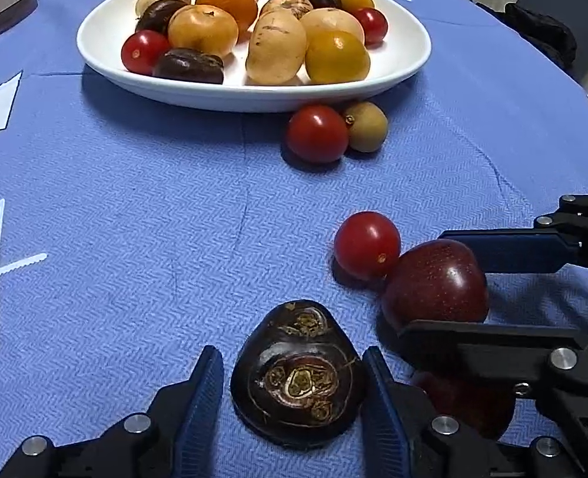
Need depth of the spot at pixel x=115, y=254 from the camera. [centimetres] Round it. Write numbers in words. Fourteen centimetres.
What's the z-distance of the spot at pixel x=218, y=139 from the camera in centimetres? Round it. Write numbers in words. Nineteen centimetres.
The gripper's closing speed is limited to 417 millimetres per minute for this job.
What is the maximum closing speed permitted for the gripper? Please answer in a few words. 417 millimetres per minute
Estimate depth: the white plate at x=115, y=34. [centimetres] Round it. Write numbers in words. Twenty-two centimetres.
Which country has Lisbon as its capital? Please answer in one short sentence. Lisbon is the capital of Portugal.
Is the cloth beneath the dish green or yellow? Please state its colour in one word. Blue
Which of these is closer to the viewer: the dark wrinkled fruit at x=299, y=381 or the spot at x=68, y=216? The dark wrinkled fruit.
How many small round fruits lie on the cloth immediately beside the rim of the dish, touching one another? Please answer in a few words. Two small fruits
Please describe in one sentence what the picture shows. A black gripper is positioned around a dark, glossy fruit-like item on a blue cloth, with other small items nearby and a white dish of assorted fruit-like items at the top of the picture.
